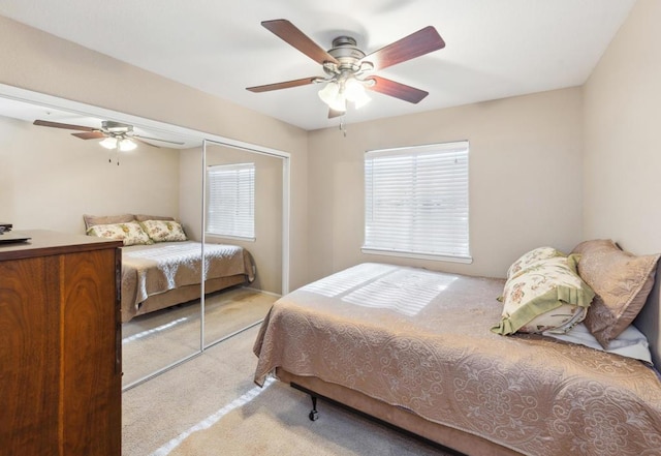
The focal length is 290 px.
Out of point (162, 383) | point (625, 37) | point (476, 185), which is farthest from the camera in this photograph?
point (476, 185)

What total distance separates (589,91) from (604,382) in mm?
2307

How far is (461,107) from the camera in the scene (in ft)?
9.85

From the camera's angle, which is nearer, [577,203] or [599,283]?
[599,283]

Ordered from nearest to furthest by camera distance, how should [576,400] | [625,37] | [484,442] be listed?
[576,400], [484,442], [625,37]

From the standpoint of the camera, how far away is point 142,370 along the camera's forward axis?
238 centimetres

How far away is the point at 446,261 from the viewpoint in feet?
10.3

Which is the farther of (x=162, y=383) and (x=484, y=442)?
(x=162, y=383)

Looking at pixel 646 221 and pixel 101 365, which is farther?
pixel 646 221

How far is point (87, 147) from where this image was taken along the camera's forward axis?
205cm

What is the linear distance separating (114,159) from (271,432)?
7.31 ft

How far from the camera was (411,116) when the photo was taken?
327 cm

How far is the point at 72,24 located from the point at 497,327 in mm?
2993

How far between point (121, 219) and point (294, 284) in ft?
7.18

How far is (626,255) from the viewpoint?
150cm

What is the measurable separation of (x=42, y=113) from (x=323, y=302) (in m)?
2.16

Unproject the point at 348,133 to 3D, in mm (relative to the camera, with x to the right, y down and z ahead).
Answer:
(233, -1209, 3713)

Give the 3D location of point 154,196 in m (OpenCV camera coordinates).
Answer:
(-1.51, -0.27, 2.48)

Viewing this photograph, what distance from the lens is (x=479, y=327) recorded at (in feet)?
5.33

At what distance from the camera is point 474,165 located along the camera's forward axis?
2.97 metres

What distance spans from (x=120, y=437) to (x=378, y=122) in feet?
11.3

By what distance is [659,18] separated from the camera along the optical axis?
1310mm

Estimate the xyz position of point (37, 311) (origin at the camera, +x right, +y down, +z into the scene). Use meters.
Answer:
(-1.01, 0.29, 0.99)
